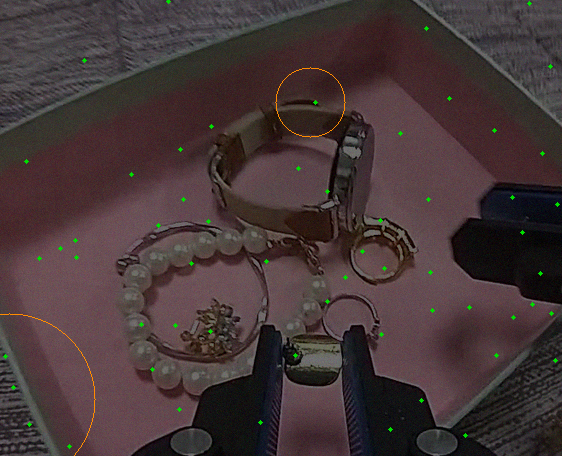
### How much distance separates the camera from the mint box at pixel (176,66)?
roughly 18.0 cm

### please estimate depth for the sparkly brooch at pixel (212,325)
roughly 17.0 cm

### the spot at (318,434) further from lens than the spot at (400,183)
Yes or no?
no

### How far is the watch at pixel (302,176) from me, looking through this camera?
roughly 21.5 cm

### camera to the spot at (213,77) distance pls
roughly 19.4 cm

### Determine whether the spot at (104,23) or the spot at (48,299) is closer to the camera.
the spot at (48,299)

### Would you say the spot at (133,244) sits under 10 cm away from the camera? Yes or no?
no

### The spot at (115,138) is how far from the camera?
roughly 18.6 cm

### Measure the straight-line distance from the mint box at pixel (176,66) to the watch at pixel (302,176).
roughly 6.9 cm

